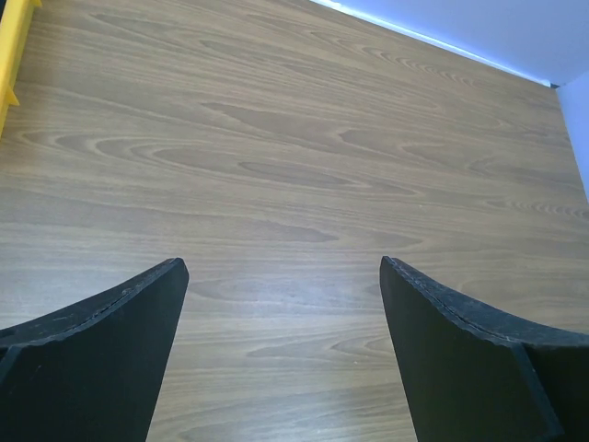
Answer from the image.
1. The spot at pixel <433, 89> or the spot at pixel <171, 413>: which one is farther away from the camera?
The spot at pixel <433, 89>
2. what depth is the spot at pixel <396, 425> at
41 cm
3. Tell me how much more distant the spot at pixel <16, 151> is than the spot at pixel <484, 391>.
27 cm
4. Camera-to-spot at pixel <466, 206> range?
56 cm
5. Estimate how far from the lens the spot at pixel <533, 79> is.
75 cm
